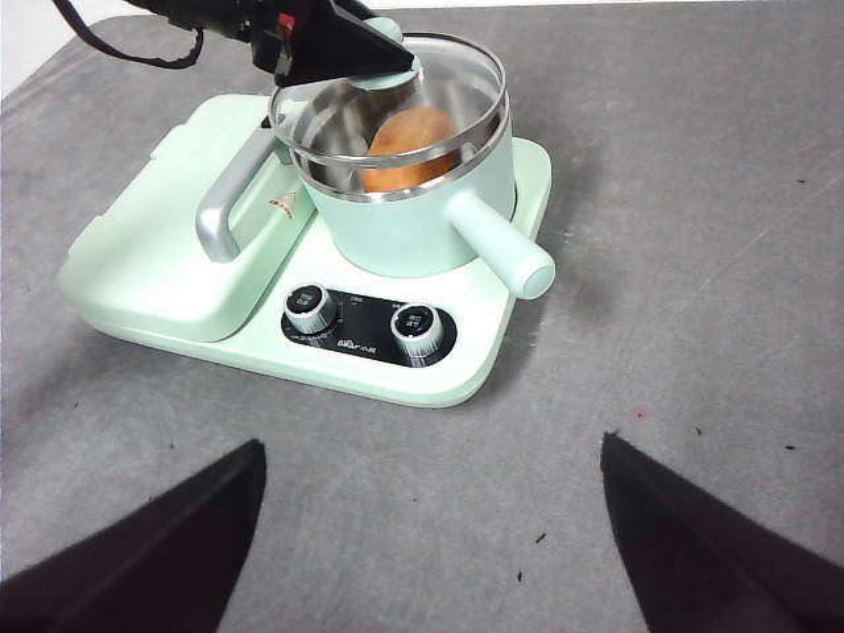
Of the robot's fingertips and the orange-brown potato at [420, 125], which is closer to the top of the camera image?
the orange-brown potato at [420, 125]
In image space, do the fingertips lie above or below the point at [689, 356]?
below
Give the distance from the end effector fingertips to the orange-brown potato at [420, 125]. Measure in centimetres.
32.6
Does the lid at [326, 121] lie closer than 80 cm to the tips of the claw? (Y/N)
Y
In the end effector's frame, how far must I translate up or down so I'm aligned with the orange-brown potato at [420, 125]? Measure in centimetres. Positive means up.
4.5
